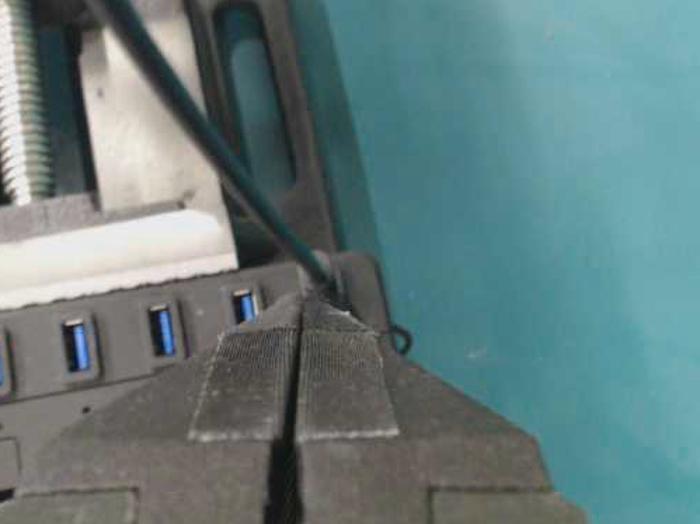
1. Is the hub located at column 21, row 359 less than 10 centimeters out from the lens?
no
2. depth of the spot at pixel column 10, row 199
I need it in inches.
Depth: 9.5 inches.
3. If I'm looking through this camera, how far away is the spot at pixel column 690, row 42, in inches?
12.2 inches.
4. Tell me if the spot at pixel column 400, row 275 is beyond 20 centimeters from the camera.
yes
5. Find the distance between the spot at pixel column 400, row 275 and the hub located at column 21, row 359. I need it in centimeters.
Estimated: 11.8 centimeters.
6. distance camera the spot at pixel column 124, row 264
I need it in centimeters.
It's roughly 22.3 centimeters from the lens.
